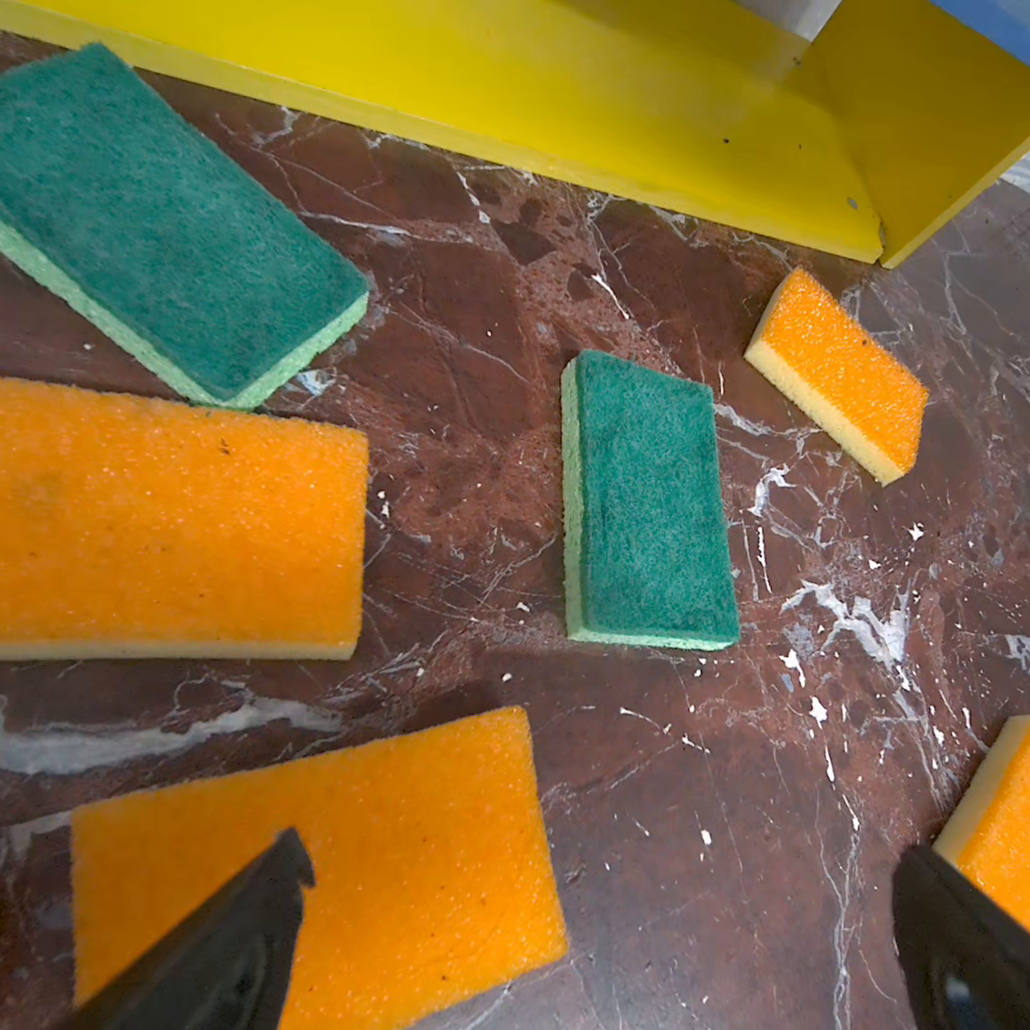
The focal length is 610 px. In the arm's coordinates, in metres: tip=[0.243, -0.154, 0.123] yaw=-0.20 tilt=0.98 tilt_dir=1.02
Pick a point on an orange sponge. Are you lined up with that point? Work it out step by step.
Orange sponge: at (335, 869)
Going straight down, the gripper lands at: (432, 864)
Offset right in the picture ≈ -0.025 m
Offset up in the picture ≈ 0.000 m
Picture right, in the arm's axes = (cos(yaw), sin(yaw)) = (cos(-0.20), sin(-0.20)) = (0.980, -0.199)
Picture up, in the arm's axes = (-sin(yaw), cos(yaw)) = (0.199, 0.980)
Move = offset right × picture right + offset up × picture up = -0.025 × (0.980, -0.199) + 0.000 × (0.199, 0.980) = (-0.025, 0.005) m
Target = tip + move = (0.243, -0.154) + (-0.025, 0.005) = (0.218, -0.149) m
Distance to move = √((-0.025)² + 0.005²) = 0.025 m
Lined up (within 0.02 m)? 0.025 ≥ 0.02, so no
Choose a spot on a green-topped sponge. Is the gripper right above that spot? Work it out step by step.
Green-topped sponge: at (129, 213)
Going straight down, the gripper lands at: (432, 864)
Offset right in the picture ≈ -0.117 m
Offset up in the picture ≈ 0.179 m
Picture right, in the arm's axes = (cos(yaw), sin(yaw)) = (cos(-0.20), sin(-0.20)) = (0.980, -0.199)
Picture up, in the arm's axes = (-sin(yaw), cos(yaw)) = (0.199, 0.980)
Move = offset right × picture right + offset up × picture up = -0.117 × (0.980, -0.199) + 0.179 × (0.199, 0.980) = (-0.079, 0.199) m
Target = tip + move = (0.243, -0.154) + (-0.079, 0.199) = (0.164, 0.045) m
Distance to move = √((-0.079)² + 0.199²) = 0.214 m
Lined up (within 0.02 m)? 0.214 ≥ 0.02, so no
